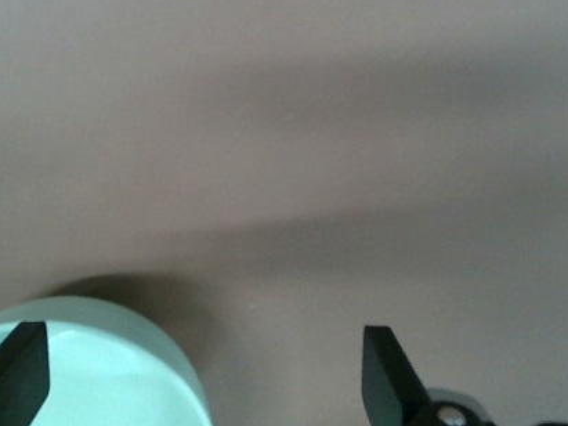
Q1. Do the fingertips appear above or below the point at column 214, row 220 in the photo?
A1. Below

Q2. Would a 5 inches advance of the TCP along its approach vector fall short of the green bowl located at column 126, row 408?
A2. No

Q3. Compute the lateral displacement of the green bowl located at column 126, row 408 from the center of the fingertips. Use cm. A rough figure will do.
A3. Left by 5 centimeters

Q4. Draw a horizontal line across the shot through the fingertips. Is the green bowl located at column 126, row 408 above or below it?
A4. Below

